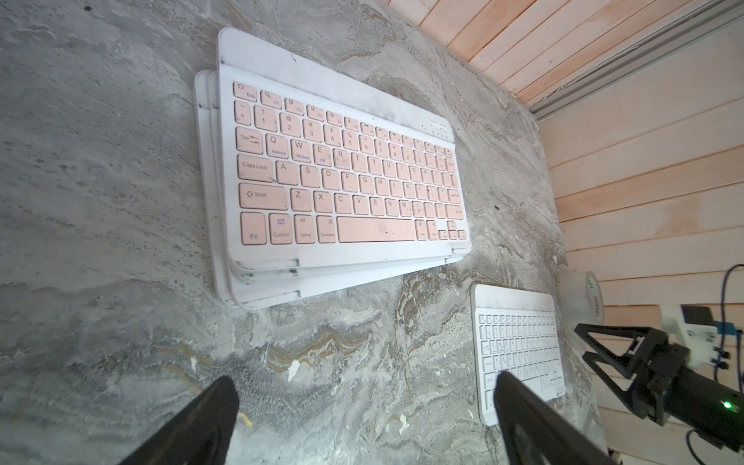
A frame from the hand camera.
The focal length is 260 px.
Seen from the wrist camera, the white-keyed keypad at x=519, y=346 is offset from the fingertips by 0.212m right.
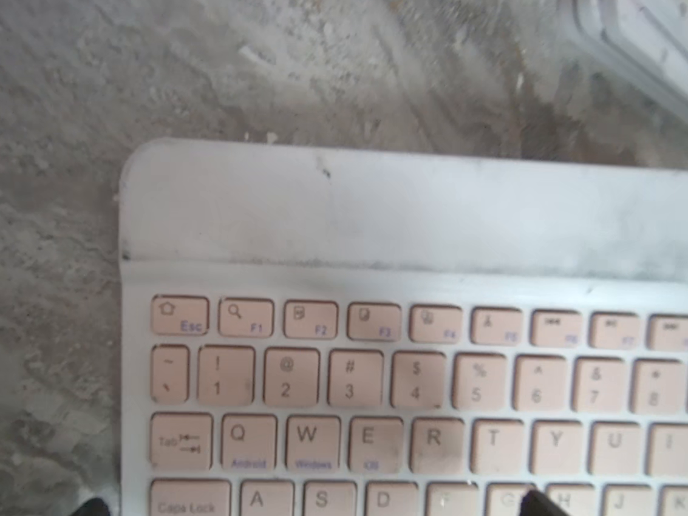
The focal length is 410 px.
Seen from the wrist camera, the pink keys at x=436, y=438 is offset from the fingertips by 0.032m right.
